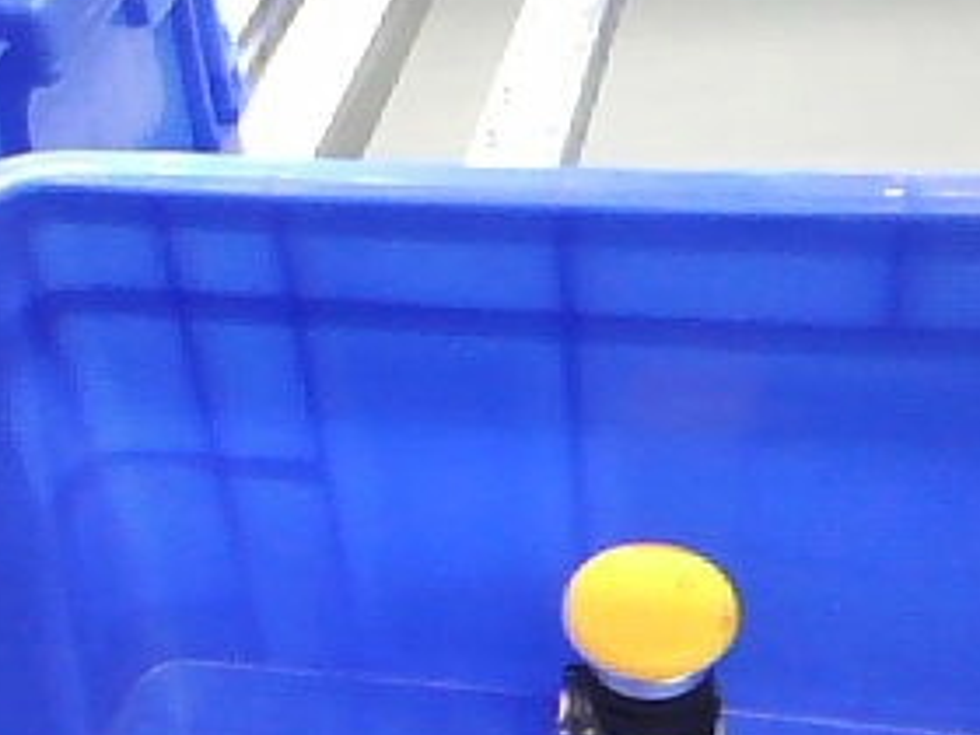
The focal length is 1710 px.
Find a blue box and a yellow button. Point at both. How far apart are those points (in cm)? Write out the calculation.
Blue box: at (131, 558), depth ≈ 43.8 cm
Yellow button: at (652, 610), depth ≈ 36.3 cm
Gap across the image ≈ 12.3 cm
Depth gap = 43.8 − 36.3 = 7.5 cm
Straight-line distance = √(gap across the image² + depth gap²) = √(12.3² + 7.5²) = 14.4 cm
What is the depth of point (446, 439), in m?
0.392
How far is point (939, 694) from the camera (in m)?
0.409
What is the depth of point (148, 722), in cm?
45.0
